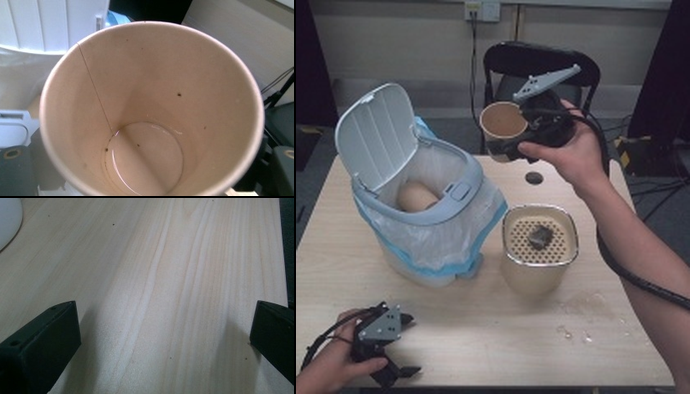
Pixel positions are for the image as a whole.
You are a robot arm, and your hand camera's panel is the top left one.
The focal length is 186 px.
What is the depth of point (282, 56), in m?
1.228
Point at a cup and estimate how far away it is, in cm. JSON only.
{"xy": [145, 106], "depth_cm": 16.3}
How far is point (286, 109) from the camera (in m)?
0.904
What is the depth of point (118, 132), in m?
0.176
